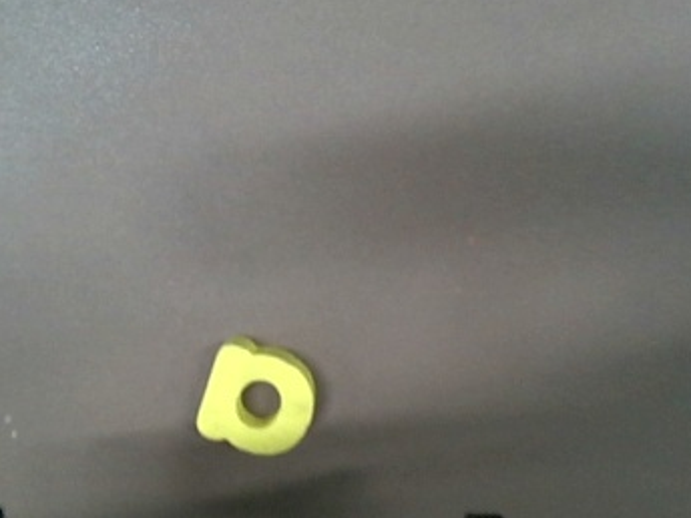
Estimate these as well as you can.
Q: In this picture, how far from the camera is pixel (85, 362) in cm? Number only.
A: 18.6
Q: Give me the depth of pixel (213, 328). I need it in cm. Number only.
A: 18.3
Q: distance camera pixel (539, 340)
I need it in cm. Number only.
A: 18.3
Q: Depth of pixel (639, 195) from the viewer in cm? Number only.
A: 17.6
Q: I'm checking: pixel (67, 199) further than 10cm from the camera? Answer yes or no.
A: yes
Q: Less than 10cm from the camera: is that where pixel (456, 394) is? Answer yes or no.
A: no
